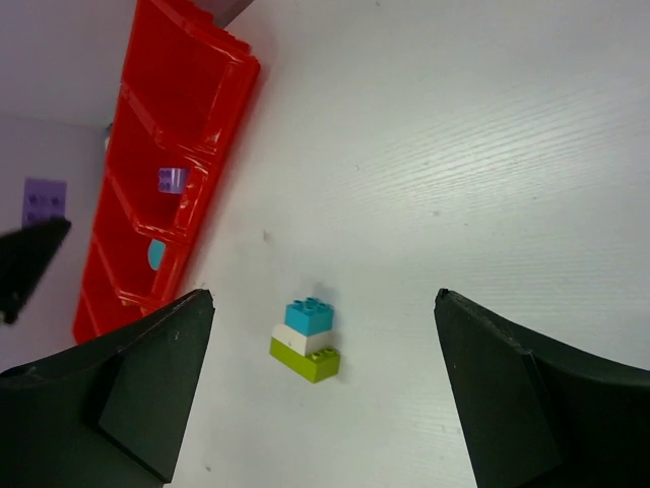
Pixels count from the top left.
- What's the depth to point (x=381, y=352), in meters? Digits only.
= 0.332
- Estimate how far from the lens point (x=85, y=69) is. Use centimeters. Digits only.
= 59.0
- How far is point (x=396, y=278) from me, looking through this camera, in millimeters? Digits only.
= 318
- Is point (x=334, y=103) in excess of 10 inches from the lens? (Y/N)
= Y
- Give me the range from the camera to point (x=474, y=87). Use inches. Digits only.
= 10.5
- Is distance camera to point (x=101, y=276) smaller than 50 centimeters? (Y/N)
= N
